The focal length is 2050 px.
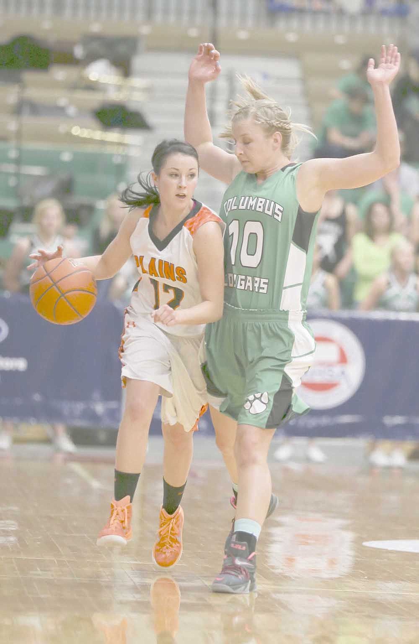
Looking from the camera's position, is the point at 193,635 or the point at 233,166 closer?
the point at 193,635

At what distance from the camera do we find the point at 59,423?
695 inches

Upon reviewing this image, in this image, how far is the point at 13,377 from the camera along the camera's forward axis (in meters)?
17.4

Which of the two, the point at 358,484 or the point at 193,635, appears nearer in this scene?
the point at 193,635

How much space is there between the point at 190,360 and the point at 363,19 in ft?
89.1

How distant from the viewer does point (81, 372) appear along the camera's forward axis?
17.5 meters

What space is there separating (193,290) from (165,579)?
3.94ft

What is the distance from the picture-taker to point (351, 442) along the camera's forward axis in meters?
21.4

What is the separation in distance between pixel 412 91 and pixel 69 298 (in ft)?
60.5

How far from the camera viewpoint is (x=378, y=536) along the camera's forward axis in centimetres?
1094

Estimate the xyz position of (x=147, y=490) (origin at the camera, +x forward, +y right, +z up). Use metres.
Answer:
(13.63, -0.41, -1.12)

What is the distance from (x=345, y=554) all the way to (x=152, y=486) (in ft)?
14.2

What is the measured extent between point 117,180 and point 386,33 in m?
9.24

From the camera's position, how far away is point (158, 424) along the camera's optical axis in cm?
1789

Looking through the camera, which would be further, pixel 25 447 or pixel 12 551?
pixel 25 447

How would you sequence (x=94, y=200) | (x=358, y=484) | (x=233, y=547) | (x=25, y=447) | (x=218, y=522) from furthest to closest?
(x=94, y=200) → (x=25, y=447) → (x=358, y=484) → (x=218, y=522) → (x=233, y=547)

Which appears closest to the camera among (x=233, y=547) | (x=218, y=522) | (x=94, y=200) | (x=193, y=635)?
(x=193, y=635)

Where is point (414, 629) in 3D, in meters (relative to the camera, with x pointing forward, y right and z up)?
(6.89, 0.69, -1.03)

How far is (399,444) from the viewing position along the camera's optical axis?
18.4 m

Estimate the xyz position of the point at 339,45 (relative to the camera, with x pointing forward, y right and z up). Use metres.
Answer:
(32.66, 2.07, 4.39)

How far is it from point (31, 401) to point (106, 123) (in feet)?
27.8

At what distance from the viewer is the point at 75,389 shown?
1755 cm

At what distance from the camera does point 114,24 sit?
105 feet
